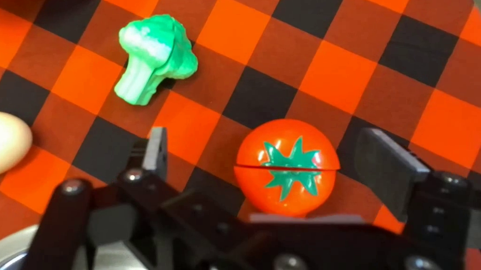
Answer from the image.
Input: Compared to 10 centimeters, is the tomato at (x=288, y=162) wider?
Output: No.
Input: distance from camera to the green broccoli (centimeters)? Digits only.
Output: 20.6
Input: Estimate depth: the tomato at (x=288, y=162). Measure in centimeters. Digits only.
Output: 20.2
